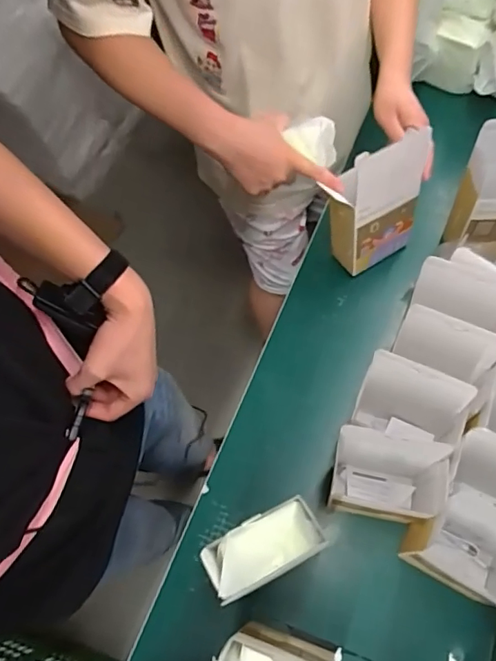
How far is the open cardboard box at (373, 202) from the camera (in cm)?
75.8
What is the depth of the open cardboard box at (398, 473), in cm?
61.6
